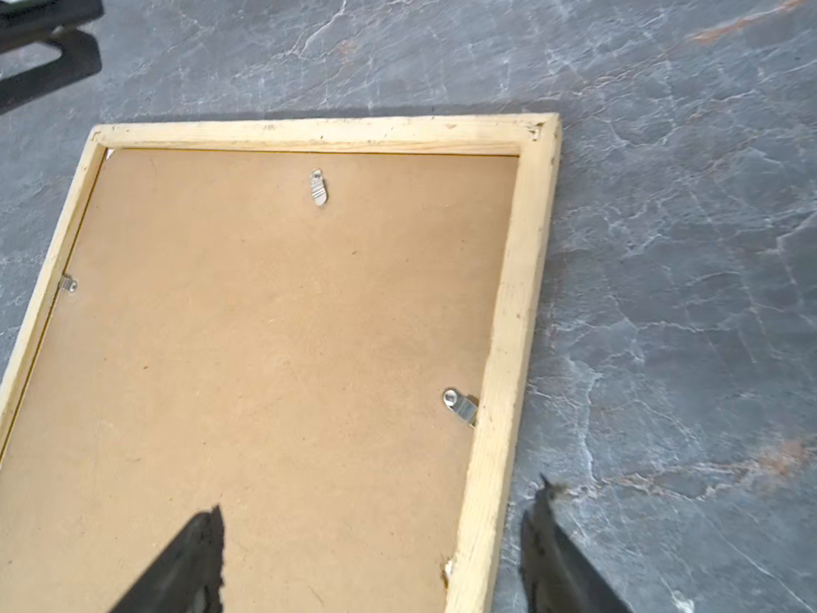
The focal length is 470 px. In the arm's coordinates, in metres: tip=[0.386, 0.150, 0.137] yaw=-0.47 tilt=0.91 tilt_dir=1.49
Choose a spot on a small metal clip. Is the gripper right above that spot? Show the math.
Small metal clip: pixel (461, 404)
Going straight down, the gripper lands at: (480, 499)
Gap right in the picture ≈ -0.006 m
Gap up in the picture ≈ 0.034 m
Picture right, in the arm's axes = (cos(yaw), sin(yaw)) = (cos(-0.47), sin(-0.47)) = (0.892, -0.453)
Picture up, in the arm's axes = (-sin(yaw), cos(yaw)) = (0.453, 0.892)
Move = gap right * picture right + gap up * picture up = -0.006 * (0.892, -0.453) + 0.034 * (0.453, 0.892) = (0.010, 0.033) m
New position = tip + move = (0.386, 0.150) + (0.010, 0.033) = (0.396, 0.183) m
Distance to move = sqrt(0.010^2 + 0.033^2) = 0.034 m
Lined up (within 0.02 m)? 0.034 >= 0.02, so no
